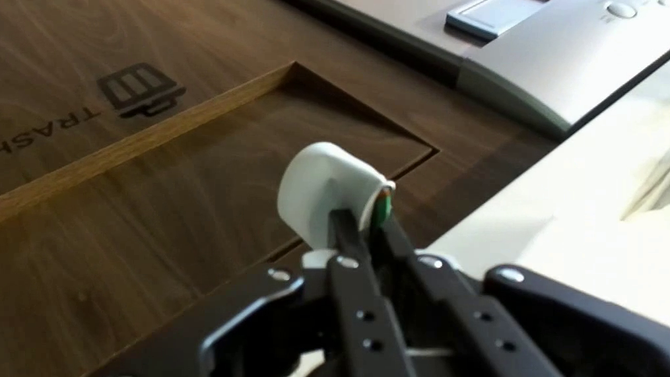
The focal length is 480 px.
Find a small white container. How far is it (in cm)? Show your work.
Pixel: (315, 185)
Edges: (297, 234), (358, 159)
Apparent span = √((358 - 297)² + (234 - 159)²) = 97 px
Actual span ≈ 3.5 cm
Depth = focal length · actual span / apparent span = 480 · 3.5 / 97 = 17.3 cm
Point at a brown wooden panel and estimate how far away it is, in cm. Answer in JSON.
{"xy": [76, 254], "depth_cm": 29.4}
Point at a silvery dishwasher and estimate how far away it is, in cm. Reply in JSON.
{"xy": [546, 62], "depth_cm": 35.7}
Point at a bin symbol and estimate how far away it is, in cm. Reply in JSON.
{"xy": [139, 87], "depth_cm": 39.9}
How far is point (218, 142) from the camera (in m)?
0.363
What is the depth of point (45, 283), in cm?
28.0
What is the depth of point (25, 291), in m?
0.277
